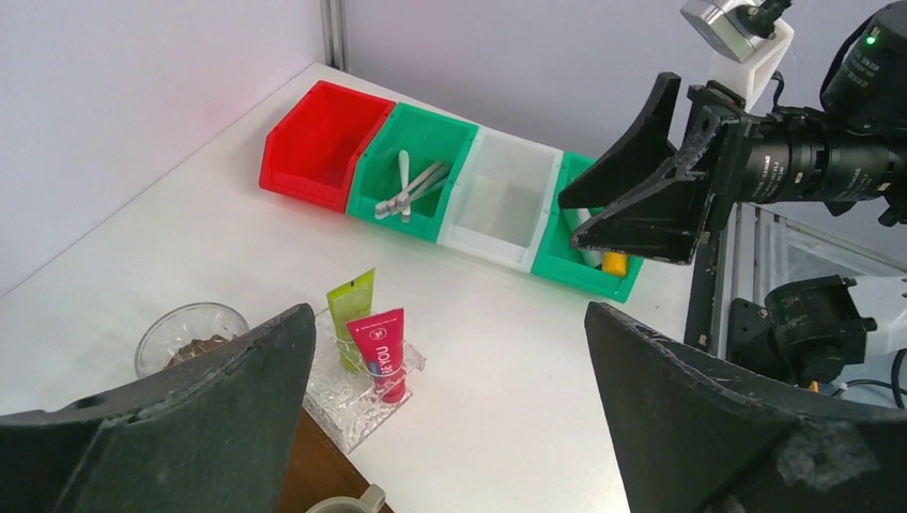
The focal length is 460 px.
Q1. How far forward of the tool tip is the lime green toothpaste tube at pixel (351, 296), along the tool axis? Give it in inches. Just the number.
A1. 5.4

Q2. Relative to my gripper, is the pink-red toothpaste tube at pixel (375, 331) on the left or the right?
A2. left

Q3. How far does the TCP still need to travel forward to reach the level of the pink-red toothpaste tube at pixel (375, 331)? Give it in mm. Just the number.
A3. 108

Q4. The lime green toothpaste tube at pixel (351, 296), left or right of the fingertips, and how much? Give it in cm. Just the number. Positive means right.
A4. -8.5

